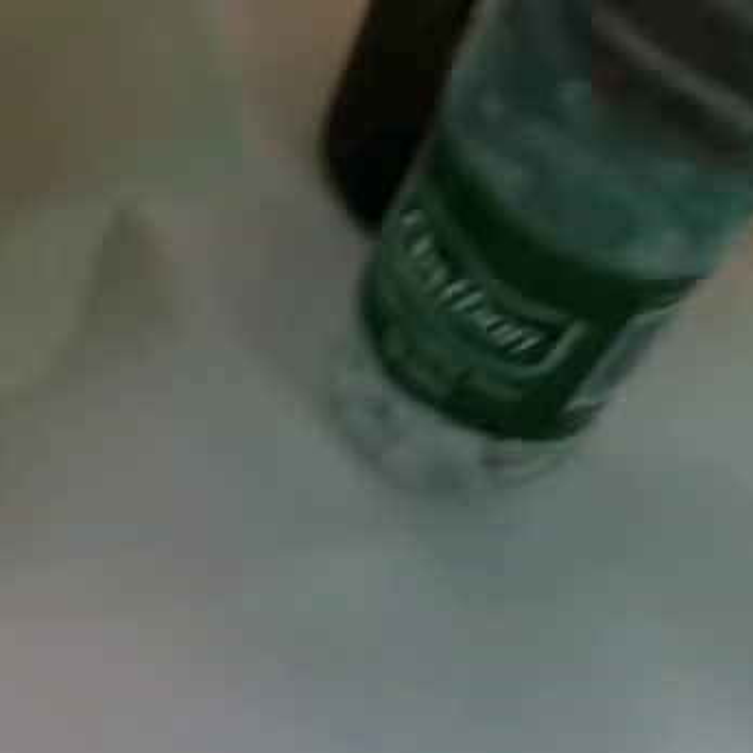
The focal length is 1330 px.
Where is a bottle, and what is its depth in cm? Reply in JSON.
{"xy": [616, 136], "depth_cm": 21.1}
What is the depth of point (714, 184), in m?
0.219
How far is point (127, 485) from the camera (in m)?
0.260
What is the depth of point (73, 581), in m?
0.246
